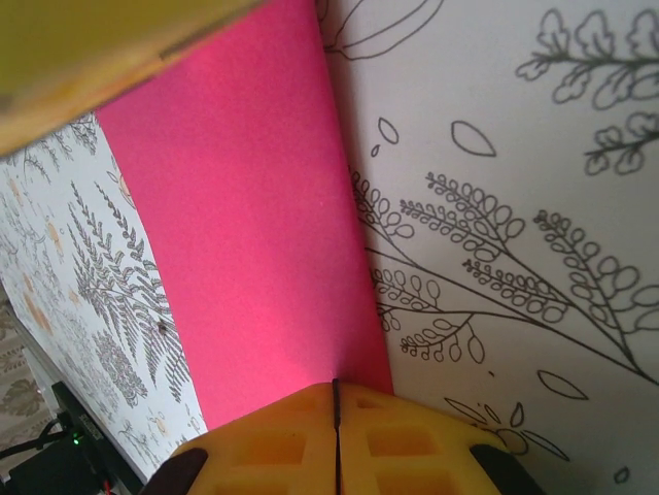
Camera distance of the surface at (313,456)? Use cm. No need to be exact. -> Roughly 6 centimetres from the viewpoint.
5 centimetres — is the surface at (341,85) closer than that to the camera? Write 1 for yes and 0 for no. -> 0
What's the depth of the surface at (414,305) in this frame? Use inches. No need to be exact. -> 3 inches from the camera.
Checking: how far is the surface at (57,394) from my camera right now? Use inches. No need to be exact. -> Depth: 17 inches.
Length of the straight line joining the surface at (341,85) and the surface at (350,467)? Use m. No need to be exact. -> They're about 0.06 metres apart.
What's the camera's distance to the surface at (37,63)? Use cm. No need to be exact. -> Depth: 3 centimetres.
